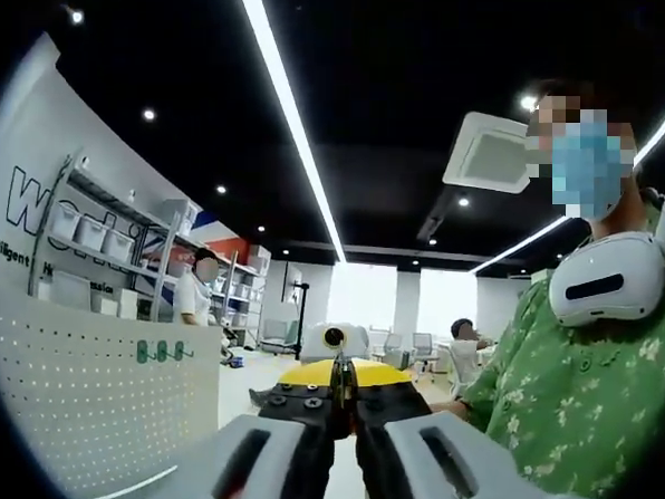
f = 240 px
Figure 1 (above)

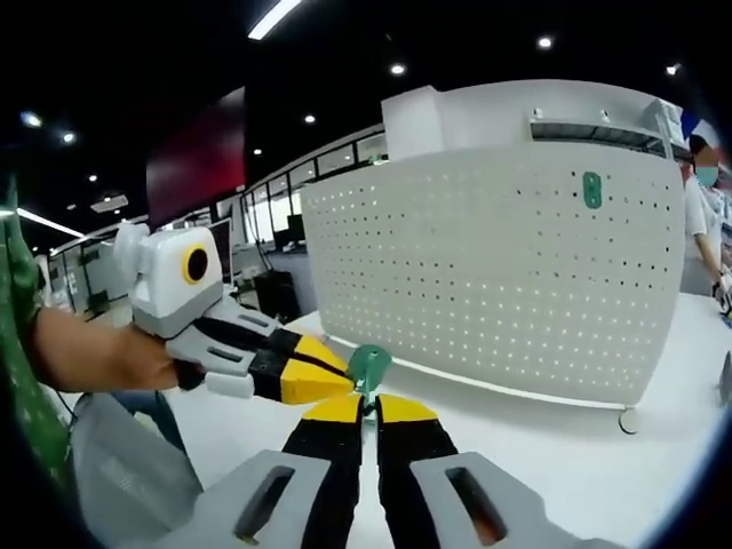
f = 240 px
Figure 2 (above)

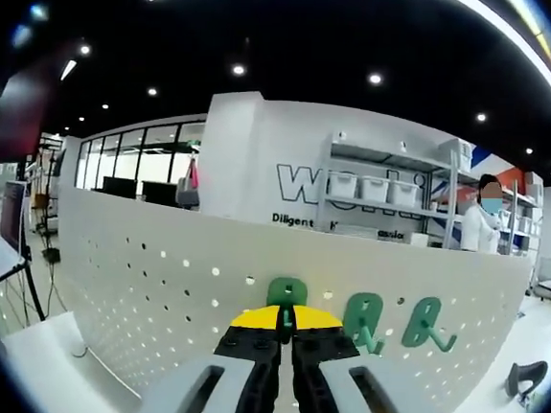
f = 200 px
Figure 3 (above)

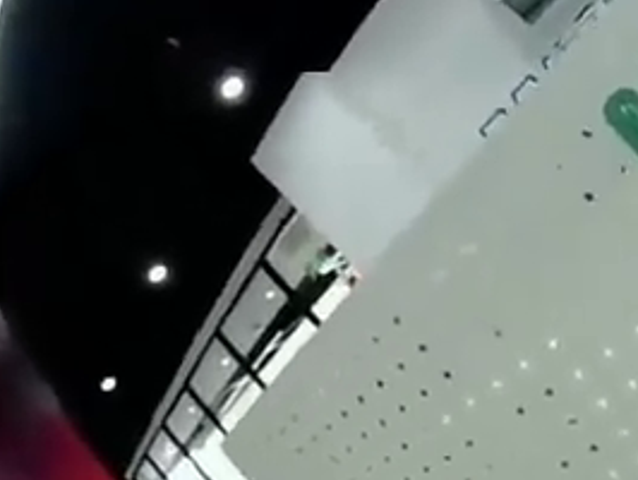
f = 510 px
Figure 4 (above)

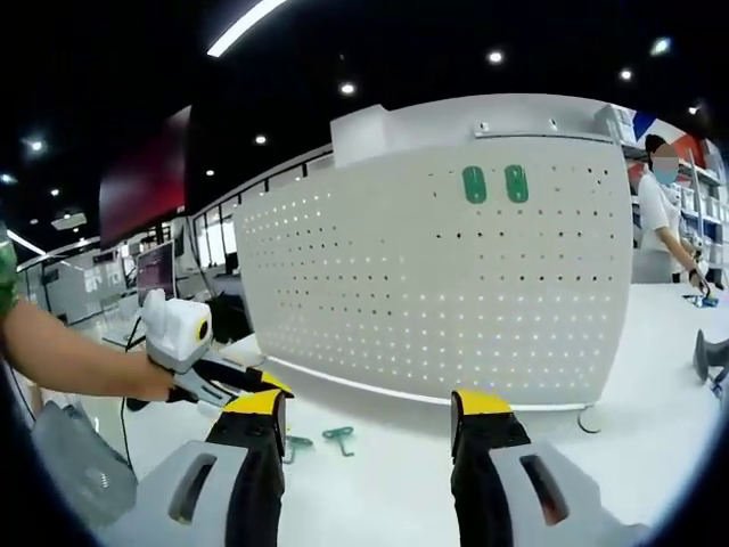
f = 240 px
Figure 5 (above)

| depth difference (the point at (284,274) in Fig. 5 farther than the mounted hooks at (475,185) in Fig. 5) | 0.19 metres |
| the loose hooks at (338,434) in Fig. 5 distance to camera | 0.29 metres |
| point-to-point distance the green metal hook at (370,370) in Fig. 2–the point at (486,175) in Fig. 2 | 0.27 metres |
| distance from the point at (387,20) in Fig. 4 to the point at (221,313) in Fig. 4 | 3.21 metres |
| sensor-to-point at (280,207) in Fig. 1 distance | 3.96 metres |
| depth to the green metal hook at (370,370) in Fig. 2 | 0.14 metres |
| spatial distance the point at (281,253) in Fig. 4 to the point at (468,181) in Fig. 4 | 3.97 metres |
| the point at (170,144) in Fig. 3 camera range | 3.49 metres |
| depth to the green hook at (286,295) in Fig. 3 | 0.12 metres |
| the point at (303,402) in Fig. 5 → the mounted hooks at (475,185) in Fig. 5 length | 0.42 metres |
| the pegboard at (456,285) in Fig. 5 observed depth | 0.29 metres |
